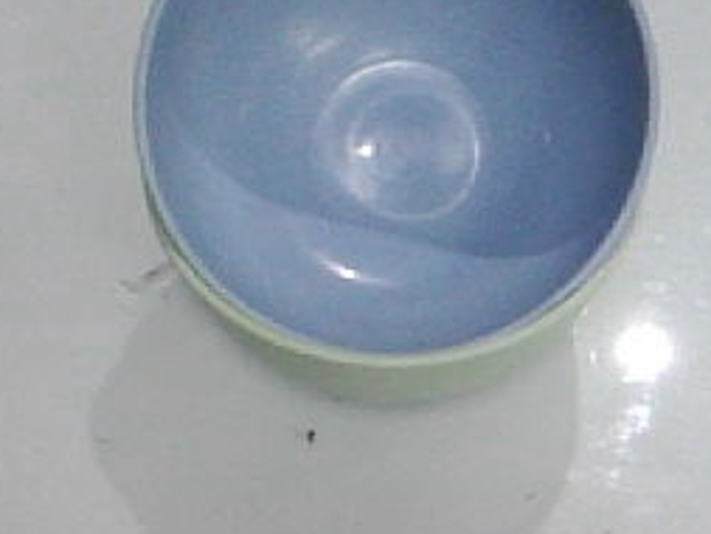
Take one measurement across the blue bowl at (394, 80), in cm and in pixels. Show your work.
Physical size ≈ 13.1 cm
Edges: (136, 105), (650, 105)
Apparent size = 650 - 136 = 514 px
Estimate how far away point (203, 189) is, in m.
0.374
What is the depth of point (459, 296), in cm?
39.0
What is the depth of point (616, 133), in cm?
36.6
